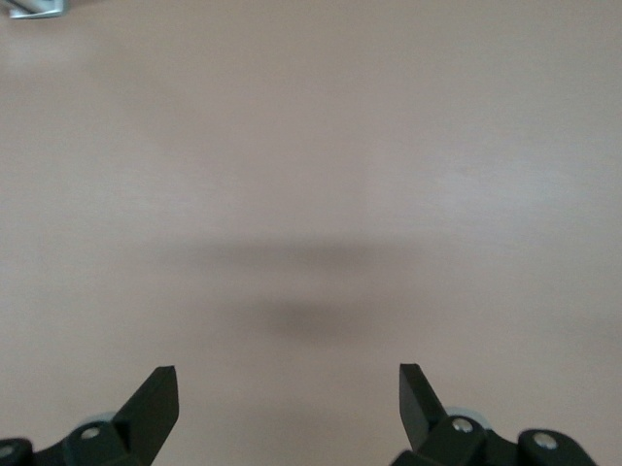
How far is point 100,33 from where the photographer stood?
1.642ft

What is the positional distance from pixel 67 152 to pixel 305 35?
368 millimetres

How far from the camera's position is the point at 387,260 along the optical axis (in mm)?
445

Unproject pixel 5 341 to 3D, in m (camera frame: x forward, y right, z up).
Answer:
(0.574, -0.474, -0.164)

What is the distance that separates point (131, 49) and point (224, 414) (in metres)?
0.512

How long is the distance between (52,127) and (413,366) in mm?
590

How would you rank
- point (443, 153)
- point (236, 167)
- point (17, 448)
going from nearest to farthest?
point (17, 448)
point (443, 153)
point (236, 167)

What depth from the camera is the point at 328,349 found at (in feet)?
1.586

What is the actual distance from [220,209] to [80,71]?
10.88 inches

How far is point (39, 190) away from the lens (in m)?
0.540

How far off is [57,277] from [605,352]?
726 mm

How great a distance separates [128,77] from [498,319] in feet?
1.835

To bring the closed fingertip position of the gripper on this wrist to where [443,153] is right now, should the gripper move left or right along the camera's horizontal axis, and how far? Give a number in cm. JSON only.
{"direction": "right", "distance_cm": 15.2}

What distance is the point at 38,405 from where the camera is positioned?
0.574m

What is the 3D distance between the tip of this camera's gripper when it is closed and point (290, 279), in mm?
313

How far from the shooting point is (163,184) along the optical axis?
0.500 metres

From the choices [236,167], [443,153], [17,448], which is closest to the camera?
[17,448]

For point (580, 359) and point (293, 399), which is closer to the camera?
point (580, 359)

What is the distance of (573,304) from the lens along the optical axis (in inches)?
16.53

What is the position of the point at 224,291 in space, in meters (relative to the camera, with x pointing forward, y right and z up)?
(0.501, -0.118, -0.076)

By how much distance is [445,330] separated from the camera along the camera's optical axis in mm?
450

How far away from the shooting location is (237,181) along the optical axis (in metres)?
0.472

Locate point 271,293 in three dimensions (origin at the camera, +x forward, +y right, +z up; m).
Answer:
(0.486, -0.054, -0.076)

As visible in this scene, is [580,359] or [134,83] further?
[134,83]

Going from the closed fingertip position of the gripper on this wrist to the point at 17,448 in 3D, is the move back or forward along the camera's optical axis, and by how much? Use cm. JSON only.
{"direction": "back", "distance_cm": 6.6}

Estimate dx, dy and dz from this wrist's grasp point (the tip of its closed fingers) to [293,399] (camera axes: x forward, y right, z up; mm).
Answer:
(340, -17, -162)
